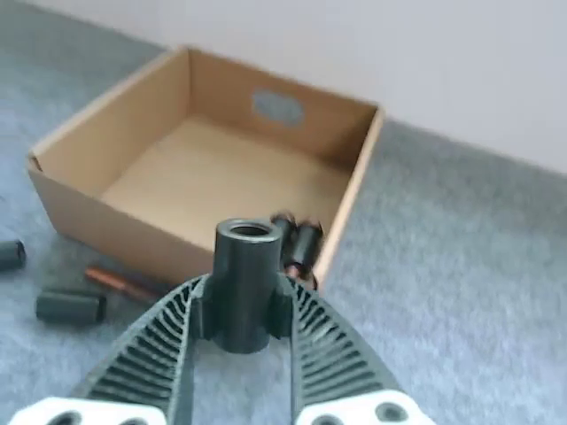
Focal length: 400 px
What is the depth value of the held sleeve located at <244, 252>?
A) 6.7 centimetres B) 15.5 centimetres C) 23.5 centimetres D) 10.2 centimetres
D) 10.2 centimetres
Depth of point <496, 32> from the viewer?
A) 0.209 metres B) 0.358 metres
B) 0.358 metres
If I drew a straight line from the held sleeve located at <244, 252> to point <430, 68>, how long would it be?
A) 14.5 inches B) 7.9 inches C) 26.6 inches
A) 14.5 inches
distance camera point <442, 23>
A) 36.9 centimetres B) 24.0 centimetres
A) 36.9 centimetres
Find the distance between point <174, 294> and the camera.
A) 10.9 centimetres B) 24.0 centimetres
A) 10.9 centimetres
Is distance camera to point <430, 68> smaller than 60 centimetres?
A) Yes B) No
A) Yes
